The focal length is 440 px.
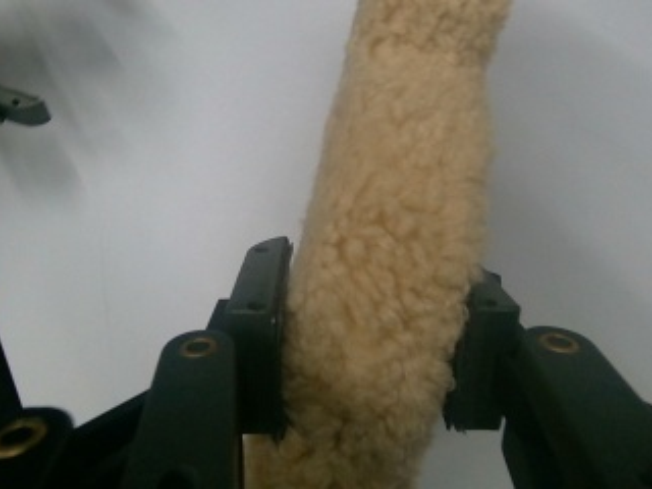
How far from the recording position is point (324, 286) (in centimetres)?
8.1

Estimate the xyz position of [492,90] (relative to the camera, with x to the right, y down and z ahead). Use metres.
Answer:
(0.079, -0.074, 0.213)

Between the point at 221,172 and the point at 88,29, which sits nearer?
the point at 221,172

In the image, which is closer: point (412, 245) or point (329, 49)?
point (412, 245)

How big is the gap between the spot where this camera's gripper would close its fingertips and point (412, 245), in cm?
3.4

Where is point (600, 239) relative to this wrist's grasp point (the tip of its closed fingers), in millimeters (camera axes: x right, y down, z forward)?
(107, -9, 72)

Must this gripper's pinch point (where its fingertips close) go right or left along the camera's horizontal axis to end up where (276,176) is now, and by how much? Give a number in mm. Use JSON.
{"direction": "left", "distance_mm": 32}

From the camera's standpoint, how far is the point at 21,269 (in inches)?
9.67

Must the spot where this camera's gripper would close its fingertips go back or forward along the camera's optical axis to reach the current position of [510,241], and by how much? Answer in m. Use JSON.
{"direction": "forward", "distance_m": 0.080}

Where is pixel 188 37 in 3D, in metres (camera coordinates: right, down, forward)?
(-0.084, -0.126, 0.267)

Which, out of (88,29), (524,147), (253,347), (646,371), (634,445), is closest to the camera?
(634,445)

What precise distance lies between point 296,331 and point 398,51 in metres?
0.06

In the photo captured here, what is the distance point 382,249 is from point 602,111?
0.572ft

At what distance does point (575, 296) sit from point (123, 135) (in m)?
0.25

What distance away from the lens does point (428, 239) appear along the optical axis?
81mm

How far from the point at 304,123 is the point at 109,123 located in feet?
0.41

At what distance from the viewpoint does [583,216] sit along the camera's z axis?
0.619 ft

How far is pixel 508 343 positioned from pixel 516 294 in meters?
0.12

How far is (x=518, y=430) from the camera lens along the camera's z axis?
2.75 inches

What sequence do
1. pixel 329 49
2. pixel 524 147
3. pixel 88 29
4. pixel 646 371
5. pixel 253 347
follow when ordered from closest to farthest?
pixel 253 347 < pixel 646 371 < pixel 524 147 < pixel 329 49 < pixel 88 29

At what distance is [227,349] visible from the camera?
7.1cm

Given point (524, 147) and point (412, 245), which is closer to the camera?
point (412, 245)

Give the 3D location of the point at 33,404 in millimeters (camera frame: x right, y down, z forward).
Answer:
(-152, 83, 224)

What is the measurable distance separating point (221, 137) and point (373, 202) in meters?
0.18

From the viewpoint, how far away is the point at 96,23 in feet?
0.95

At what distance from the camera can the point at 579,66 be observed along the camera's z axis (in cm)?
20.7

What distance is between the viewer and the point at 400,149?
85 millimetres
